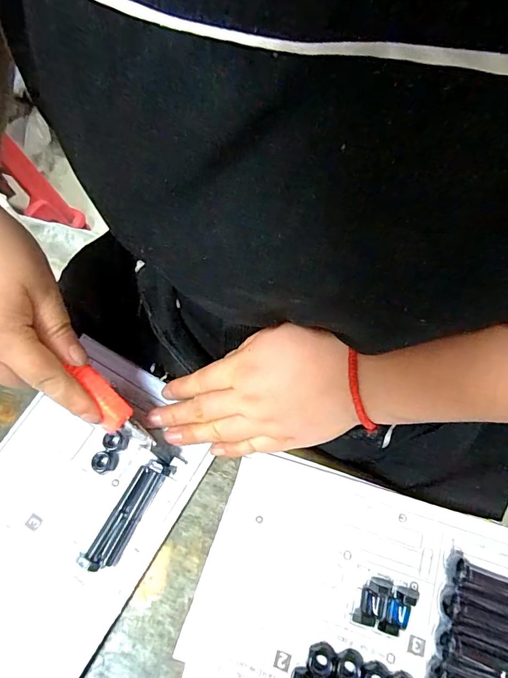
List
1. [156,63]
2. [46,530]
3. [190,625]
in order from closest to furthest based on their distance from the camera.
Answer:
1. [156,63]
2. [190,625]
3. [46,530]

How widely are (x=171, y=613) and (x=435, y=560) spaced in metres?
0.183

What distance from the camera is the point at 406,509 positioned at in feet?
0.911

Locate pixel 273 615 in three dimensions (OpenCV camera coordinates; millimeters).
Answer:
(13, 182, 251)

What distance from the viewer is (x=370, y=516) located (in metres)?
0.275

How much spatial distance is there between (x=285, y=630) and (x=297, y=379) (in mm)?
164

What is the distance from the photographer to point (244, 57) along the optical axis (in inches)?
8.77

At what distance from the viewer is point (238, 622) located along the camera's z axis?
251 mm

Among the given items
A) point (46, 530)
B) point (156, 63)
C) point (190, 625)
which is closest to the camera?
point (156, 63)

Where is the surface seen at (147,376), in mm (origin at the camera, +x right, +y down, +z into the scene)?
(-88, 33, 331)

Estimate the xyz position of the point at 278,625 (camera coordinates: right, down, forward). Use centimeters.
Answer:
(1.6, 18.7, 24.9)

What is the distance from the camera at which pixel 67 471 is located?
0.969 feet

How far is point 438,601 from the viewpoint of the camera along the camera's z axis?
0.253 m

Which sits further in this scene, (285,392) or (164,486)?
(164,486)

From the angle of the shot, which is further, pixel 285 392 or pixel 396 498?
pixel 396 498

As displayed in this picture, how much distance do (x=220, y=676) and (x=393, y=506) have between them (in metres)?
0.157

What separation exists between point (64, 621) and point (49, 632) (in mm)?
11

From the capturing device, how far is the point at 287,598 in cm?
25.5

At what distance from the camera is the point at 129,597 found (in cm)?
26.1

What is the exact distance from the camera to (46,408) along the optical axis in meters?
0.315

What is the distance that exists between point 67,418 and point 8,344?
0.347 ft

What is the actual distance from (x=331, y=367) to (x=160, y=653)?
22.1 cm
